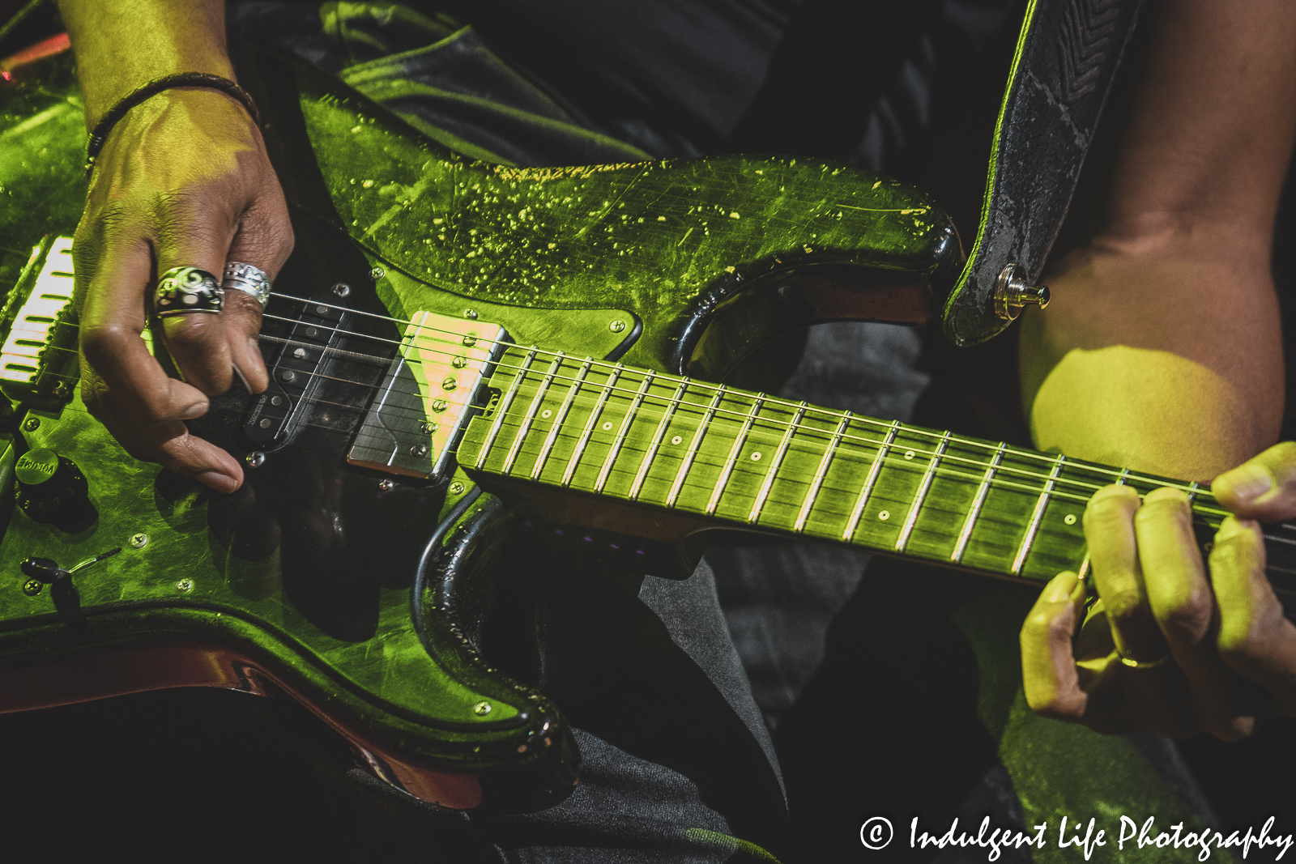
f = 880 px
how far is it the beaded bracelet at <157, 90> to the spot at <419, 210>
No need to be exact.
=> 0.10 m
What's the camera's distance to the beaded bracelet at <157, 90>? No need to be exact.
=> 0.32 m
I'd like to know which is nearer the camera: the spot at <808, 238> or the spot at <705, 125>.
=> the spot at <808, 238>
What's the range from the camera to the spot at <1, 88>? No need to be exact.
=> 0.38 m
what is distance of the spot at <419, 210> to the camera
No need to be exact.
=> 0.34 m
